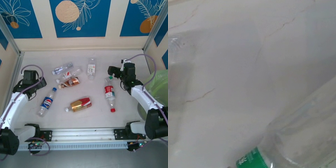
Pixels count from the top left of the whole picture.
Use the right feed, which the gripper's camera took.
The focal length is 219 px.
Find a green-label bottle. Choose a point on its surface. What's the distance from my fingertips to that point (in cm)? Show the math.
Where the fingertips would meet: pixel (233, 152), depth: about 9.4 cm
Green-label bottle: pixel (331, 119), depth: about 19.6 cm
Forward = object depth - fingertip depth = 19.6 - 9.4 = 10.2 cm
Right of the fingertips: about 9.0 cm
Down from the fingertips: about 0.7 cm
Distance = sqrt(forward^2 + right^2 + down^2) = sqrt(10.2^2 + 9.0^2 + 0.7^2) = 13.6 cm
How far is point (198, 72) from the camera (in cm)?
34.6
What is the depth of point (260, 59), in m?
0.32
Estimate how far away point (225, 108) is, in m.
0.30
